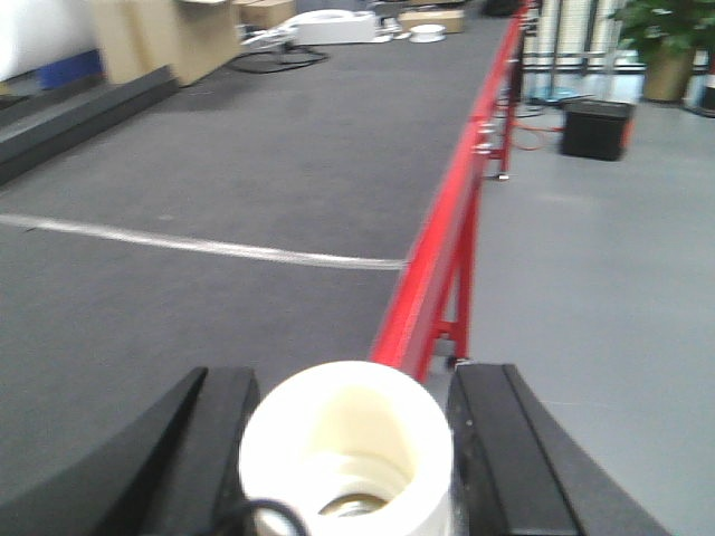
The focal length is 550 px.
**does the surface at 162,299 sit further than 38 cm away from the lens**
Yep.

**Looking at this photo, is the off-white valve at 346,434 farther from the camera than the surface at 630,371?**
Nope.

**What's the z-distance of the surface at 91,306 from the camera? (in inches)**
26.9 in.

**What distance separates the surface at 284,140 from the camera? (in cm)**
108.3 cm.

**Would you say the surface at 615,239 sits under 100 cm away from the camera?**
Nope.

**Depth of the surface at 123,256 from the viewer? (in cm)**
77.7 cm.

